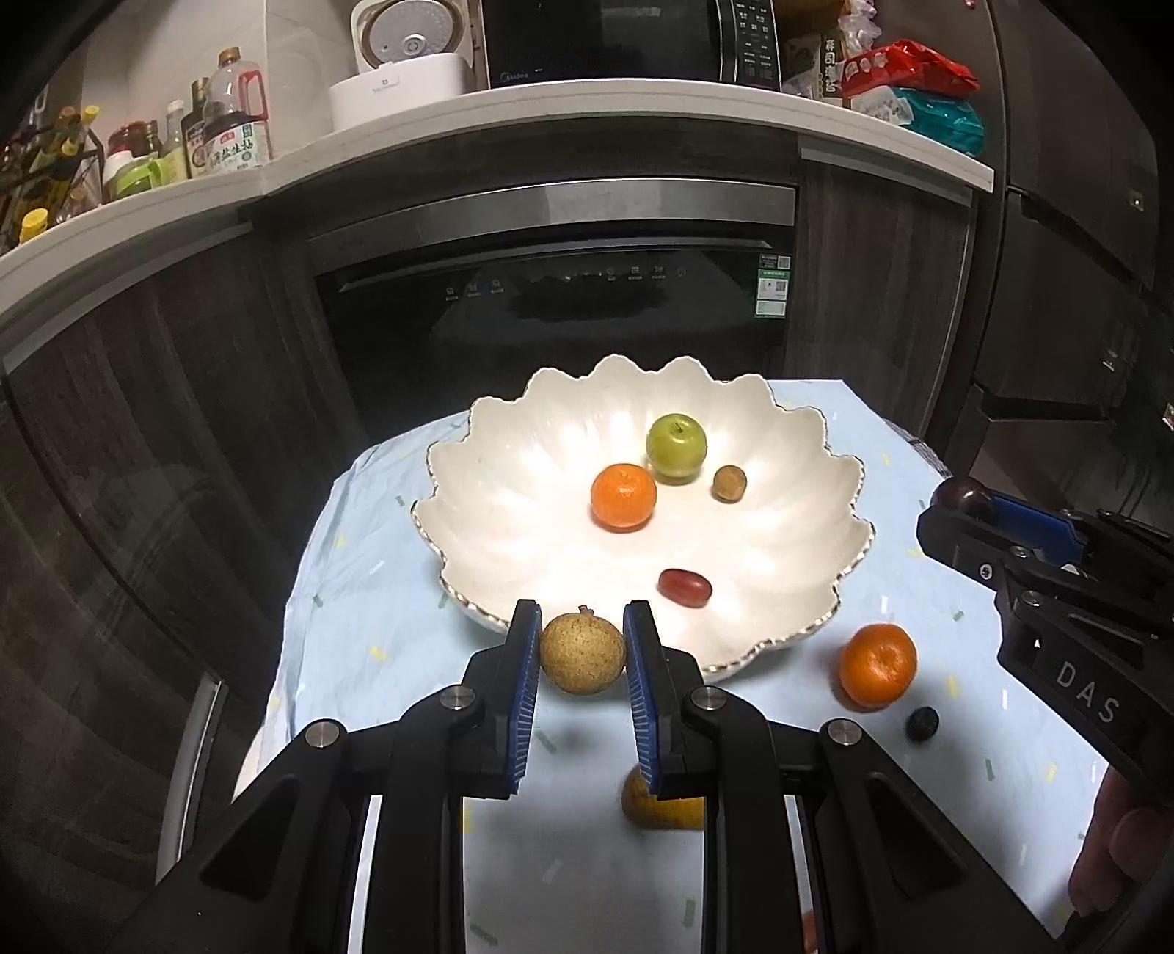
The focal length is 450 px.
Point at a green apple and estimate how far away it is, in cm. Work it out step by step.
Pixel: (674, 445)
Endpoints: (676, 413), (676, 479)
Size in pixels = 479 - 413 = 66 px
Real size ~ 4.9 cm
Depth = focal length * real size / size in pixels = 450 * 4.9 / 66 = 33.4 cm
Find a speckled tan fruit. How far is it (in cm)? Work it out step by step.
Pixel: (580, 647)
Endpoints: (552, 681), (610, 623)
Size in pixels = sqrt((610 - 552)**2 + (681 - 623)**2) = 82 px
Real size ~ 2.0 cm
Depth = focal length * real size / size in pixels = 450 * 2.0 / 82 = 11.0 cm
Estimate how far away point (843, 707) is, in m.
0.203
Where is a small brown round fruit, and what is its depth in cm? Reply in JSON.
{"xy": [731, 478], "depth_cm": 31.2}
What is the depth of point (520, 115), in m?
0.320
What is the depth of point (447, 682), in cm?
23.7
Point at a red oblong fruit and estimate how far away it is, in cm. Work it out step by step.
Pixel: (687, 588)
Endpoints: (658, 578), (711, 596)
Size in pixels = sqrt((711 - 658)**2 + (596 - 578)**2) = 56 px
Real size ~ 3.3 cm
Depth = focal length * real size / size in pixels = 450 * 3.3 / 56 = 26.5 cm
